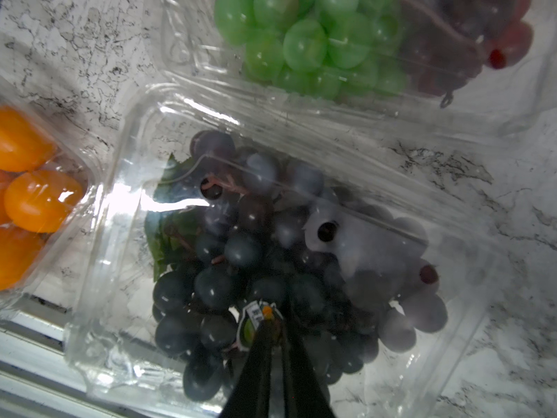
(1) How far from the camera would you say the sticker at x=255, y=320 is? Answer in a sentence.
Solution: I'd say 3.6 inches.
(2) Give me the depth of the orange-ball box at x=9, y=199. Answer in a sentence.
Solution: The depth is 4.8 inches.
(3) Out of the surface at x=55, y=268 and the red-green grape box at x=313, y=44, which one is the farther away? Answer in a sentence.
Solution: The surface at x=55, y=268 sits farther back.
